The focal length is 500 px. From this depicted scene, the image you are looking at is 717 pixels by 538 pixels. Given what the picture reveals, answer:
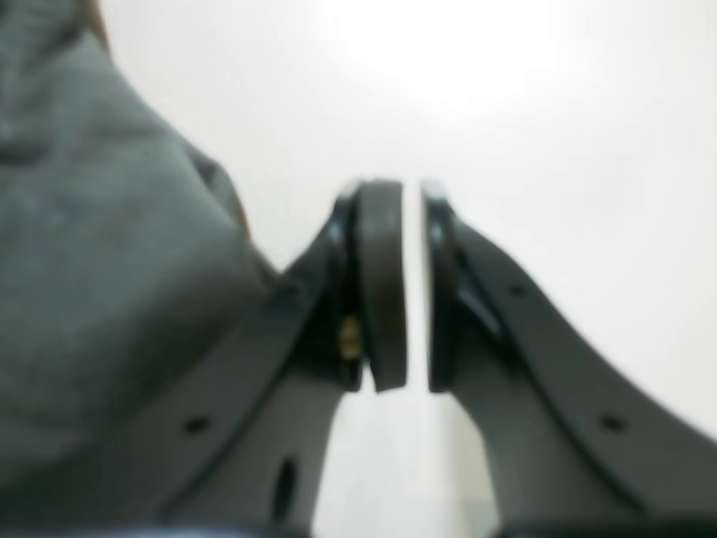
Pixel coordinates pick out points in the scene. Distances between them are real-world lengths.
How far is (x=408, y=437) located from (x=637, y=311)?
0.083 metres

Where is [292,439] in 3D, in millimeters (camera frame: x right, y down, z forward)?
(-9, 24, 75)

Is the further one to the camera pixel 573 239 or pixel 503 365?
pixel 573 239

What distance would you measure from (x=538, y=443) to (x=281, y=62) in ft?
0.574

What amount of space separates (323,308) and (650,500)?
55mm

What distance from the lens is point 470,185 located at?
16.8 centimetres

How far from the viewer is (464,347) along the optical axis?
8.9 centimetres

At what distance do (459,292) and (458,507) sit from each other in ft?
0.341

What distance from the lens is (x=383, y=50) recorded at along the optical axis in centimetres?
18.2

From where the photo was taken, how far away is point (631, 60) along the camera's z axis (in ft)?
0.506

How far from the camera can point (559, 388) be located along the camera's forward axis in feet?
0.195

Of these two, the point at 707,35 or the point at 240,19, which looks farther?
the point at 240,19

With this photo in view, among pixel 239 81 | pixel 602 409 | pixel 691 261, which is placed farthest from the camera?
pixel 239 81

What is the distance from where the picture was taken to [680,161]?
14.7cm

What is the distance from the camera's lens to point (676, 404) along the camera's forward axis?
0.141 meters

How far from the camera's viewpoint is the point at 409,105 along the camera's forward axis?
6.97 inches

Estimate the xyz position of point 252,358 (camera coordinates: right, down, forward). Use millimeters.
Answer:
(-14, 12, 70)

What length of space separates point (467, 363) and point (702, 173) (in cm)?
11.3

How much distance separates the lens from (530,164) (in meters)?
0.162

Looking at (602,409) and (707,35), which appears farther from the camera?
(707,35)

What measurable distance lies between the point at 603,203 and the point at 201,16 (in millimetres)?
173

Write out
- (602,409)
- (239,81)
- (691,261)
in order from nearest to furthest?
1. (602,409)
2. (691,261)
3. (239,81)

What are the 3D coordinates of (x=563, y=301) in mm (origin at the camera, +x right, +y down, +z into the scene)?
(65, 10, 155)
